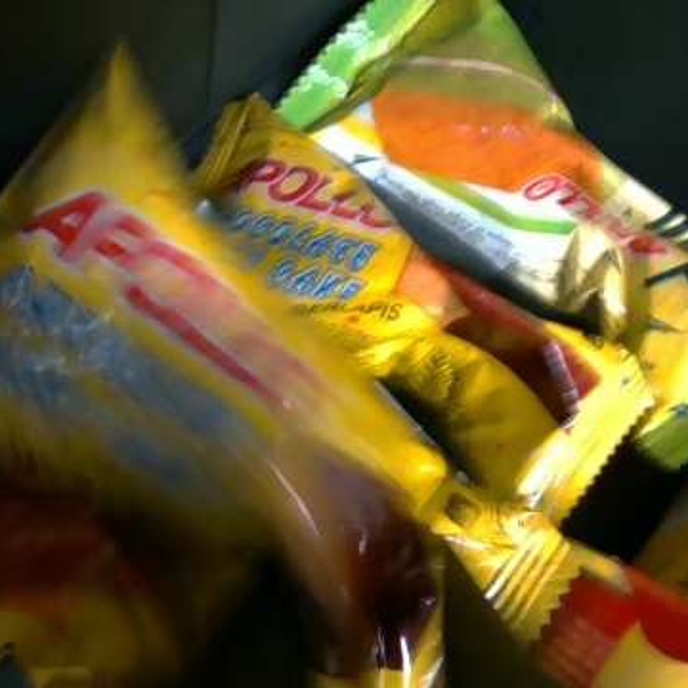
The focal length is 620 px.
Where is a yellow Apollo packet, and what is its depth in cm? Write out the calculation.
Pixel: (532, 392)
Opposite edges: (199, 172), (607, 455)
Size in the image = √((607 - 199)² + (455 - 172)²) = 497 px
Real size ≈ 9.5 cm
Depth = focal length · real size / size in the image = 620 · 9.5 / 497 = 11.9 cm
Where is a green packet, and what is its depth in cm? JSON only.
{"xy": [425, 98], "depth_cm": 12.8}
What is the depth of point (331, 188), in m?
0.117
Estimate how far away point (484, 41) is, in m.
0.130
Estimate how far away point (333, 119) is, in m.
0.130
